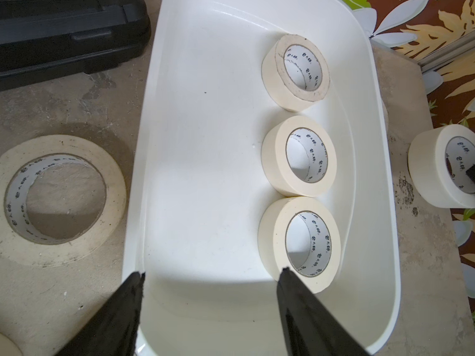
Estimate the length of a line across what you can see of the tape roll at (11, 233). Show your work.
True size ≈ 11.4 cm
Edge pixels: (35, 138), (68, 262)
Size in the image = √((68 − 35)² + (262 − 138)²) = 128 px
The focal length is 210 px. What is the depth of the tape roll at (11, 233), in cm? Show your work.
Distance from the camera = focal length × true size ÷ size in the image = 210 × 11.4 ÷ 128 = 18.7 cm
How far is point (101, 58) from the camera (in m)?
0.24
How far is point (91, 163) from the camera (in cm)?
21.4
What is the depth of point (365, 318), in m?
0.26
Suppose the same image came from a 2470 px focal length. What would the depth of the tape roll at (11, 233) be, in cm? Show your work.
Distance from the camera = focal length × true size ÷ size in the image = 2470 × 11.4 ÷ 128 = 220.0 cm
